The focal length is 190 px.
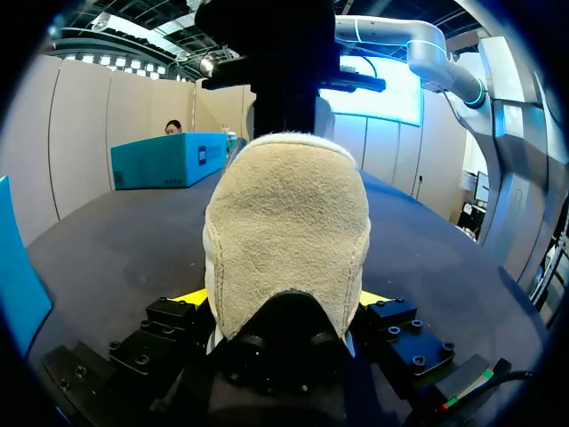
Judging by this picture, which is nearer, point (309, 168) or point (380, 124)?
point (309, 168)

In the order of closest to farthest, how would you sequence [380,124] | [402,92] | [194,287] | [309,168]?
[309,168] < [194,287] < [402,92] < [380,124]

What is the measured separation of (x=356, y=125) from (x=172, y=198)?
2171 mm

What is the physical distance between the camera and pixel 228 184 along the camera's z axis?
0.258 feet

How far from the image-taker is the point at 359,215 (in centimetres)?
8.0

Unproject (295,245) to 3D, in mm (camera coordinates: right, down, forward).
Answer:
(5, 11, 75)

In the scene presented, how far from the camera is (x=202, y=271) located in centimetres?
16.6

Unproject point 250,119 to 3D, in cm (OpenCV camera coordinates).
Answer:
(-2.4, -7.3, 12.5)

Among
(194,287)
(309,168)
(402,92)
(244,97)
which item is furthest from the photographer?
(244,97)

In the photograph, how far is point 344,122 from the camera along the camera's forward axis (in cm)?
192.9

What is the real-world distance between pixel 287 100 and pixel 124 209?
15.24 inches

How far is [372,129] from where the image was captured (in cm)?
185.2

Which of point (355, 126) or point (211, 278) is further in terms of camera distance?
point (355, 126)

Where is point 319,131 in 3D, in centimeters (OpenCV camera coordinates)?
(2.6, -6.1, 12.1)

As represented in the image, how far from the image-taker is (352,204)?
0.258 feet

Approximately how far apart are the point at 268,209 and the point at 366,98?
1.862 meters

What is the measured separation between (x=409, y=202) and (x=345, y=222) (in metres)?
0.475

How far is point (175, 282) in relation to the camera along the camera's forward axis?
0.482 feet

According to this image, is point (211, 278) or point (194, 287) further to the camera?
point (194, 287)

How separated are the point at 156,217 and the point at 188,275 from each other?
6.81 inches

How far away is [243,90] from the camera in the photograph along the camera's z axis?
207.8 cm

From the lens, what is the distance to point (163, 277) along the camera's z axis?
14.9 cm

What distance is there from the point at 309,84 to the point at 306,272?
0.114m
